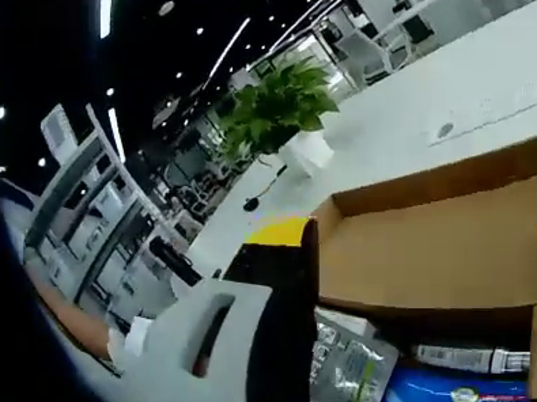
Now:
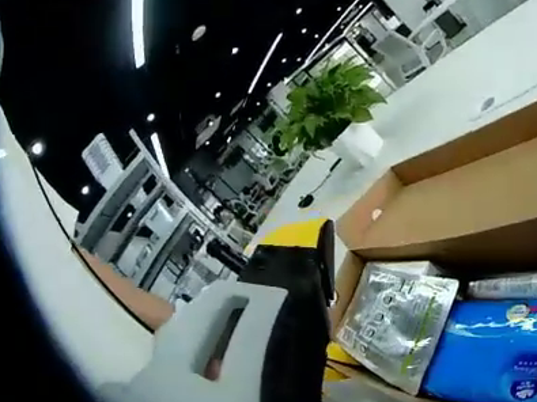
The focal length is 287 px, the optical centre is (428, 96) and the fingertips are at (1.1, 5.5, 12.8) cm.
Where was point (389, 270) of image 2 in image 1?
[324, 318]
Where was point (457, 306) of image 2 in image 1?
[397, 374]
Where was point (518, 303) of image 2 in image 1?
[464, 385]
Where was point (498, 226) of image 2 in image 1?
[447, 307]
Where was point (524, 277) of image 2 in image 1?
[471, 349]
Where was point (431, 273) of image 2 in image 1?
[369, 334]
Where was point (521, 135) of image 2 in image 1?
[484, 181]
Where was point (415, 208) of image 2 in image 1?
[357, 248]
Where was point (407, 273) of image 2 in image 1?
[343, 327]
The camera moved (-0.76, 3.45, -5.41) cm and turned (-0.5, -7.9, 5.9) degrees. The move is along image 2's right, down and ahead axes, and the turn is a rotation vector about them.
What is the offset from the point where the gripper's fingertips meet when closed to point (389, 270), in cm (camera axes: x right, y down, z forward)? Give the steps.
Match in image 1: (324, 318)
Lens distortion: too large to triangulate
Estimated depth ≈ 27.8 cm
Right of the camera ≈ -4.4 cm
Down from the camera ≈ 19.7 cm
From the fingertips = (right, down, depth) − fingertips = (-4.4, 19.7, 27.8) − (1.1, 5.5, 12.8) = (-5.5, 14.2, 15.0) cm
If I closed now, would that point be between the fingertips? no
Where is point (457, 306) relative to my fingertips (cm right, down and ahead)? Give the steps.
Match in image 1: (397, 374)
Lens distortion: too large to triangulate
Estimated depth ≈ 19.2 cm
Right of the camera ≈ 2.4 cm
Down from the camera ≈ 17.6 cm
From the fingertips = (right, down, depth) − fingertips = (2.4, 17.6, 19.2) − (1.1, 5.5, 12.8) = (1.3, 12.1, 6.4) cm
If I closed now, would that point be between the fingertips? no
